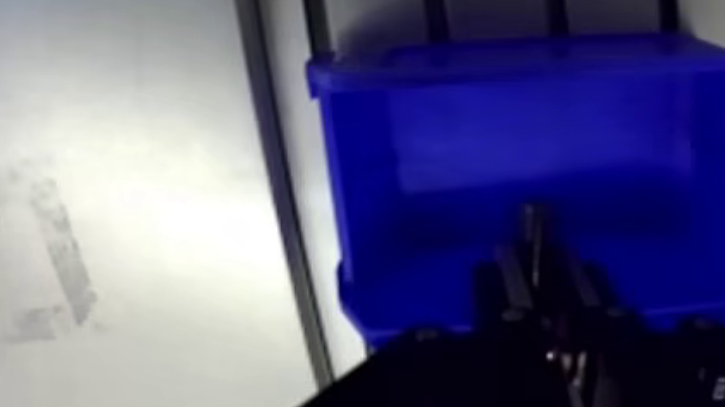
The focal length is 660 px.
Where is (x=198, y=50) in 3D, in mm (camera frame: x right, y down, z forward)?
(-69, -63, 266)

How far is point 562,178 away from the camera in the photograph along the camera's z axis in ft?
0.922

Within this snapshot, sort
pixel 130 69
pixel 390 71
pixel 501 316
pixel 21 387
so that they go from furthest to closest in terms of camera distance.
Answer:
pixel 21 387 → pixel 130 69 → pixel 390 71 → pixel 501 316

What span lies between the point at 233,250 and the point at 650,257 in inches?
7.27

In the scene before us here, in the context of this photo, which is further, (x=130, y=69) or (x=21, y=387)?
(x=21, y=387)

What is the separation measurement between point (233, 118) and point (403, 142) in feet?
0.242

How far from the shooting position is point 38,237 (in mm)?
307

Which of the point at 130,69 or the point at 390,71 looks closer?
the point at 390,71

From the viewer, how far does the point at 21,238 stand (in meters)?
0.309

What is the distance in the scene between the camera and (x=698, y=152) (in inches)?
10.25

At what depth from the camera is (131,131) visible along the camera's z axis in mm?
282

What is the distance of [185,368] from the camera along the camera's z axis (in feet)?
1.069

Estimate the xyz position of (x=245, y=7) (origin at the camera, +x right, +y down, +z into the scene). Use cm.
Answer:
(-4.9, -8.1, 26.3)

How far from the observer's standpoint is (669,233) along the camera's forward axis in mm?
276

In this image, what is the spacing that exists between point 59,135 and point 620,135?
0.255 m

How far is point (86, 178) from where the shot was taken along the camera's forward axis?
0.961ft

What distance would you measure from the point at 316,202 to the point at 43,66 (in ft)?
0.471

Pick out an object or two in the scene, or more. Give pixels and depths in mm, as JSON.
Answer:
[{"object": "blue bin", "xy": [553, 54], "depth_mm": 210}]
